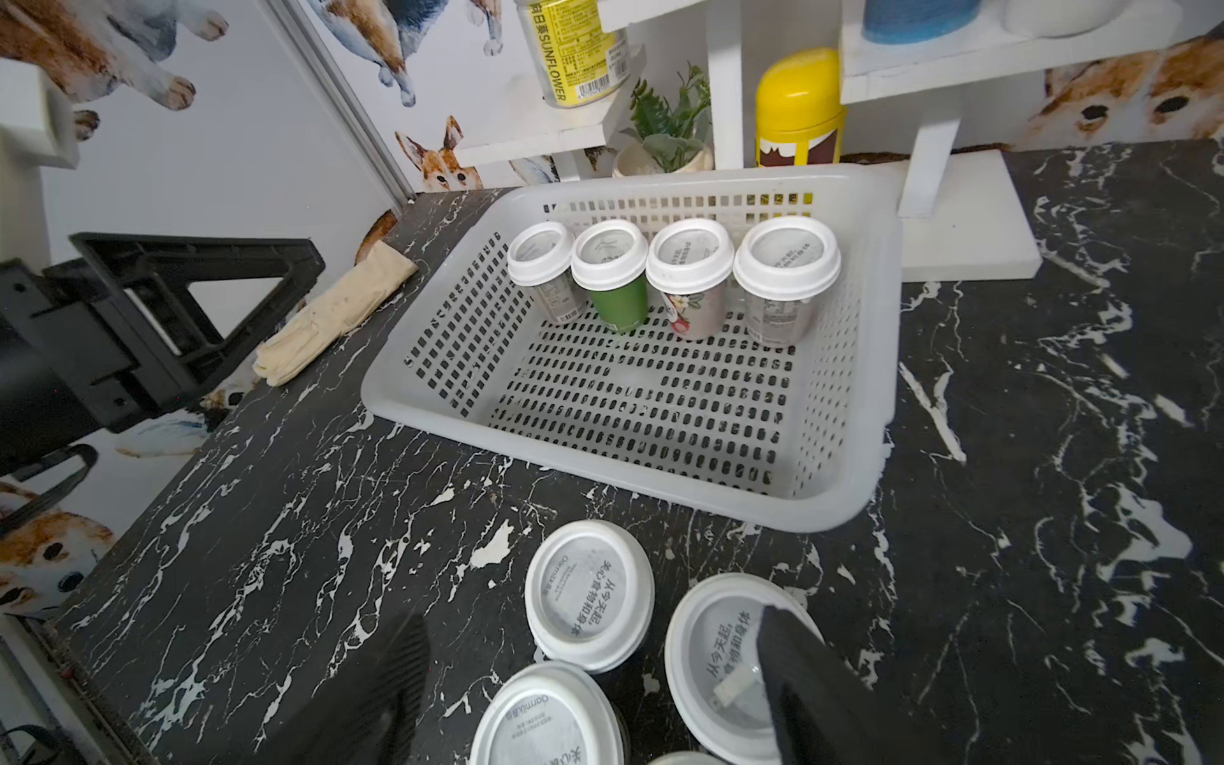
From the camera, which is not to the left of the other, the yogurt cup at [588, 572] or the yellow bottle at [801, 113]?
the yellow bottle
Turning the image 90 degrees clockwise, in which half would the yellow bottle at [801, 113] land, bottom or top?
bottom
If a cord tied at the lens exactly reached the yogurt cup, would it be too short for the potted plant?
yes
Is it true that the yogurt cup is closer to the camera than the yellow bottle at [801, 113]?
yes
Trimming the image upward from its lower edge, which of the potted plant or the yogurt cup is the last to be trimmed off?
the potted plant
